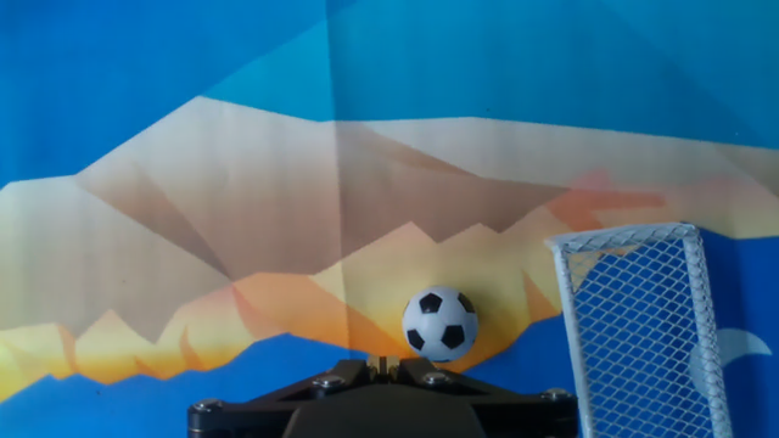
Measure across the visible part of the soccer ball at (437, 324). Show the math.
Physical size ≈ 3.3 cm
Edges: (403, 324), (477, 324)
Size in pixels = 477 - 403 = 74 px
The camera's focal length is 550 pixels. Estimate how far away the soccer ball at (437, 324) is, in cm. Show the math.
Distance = focal length * physical size / size in pixels = 550 * 3.3 / 74 = 24.5 cm
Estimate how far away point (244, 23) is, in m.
0.295
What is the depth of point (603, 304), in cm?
25.6
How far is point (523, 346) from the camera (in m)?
0.264
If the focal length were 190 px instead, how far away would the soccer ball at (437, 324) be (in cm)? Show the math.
Distance = focal length * physical size / size in pixels = 190 * 3.3 / 74 = 8.5 cm
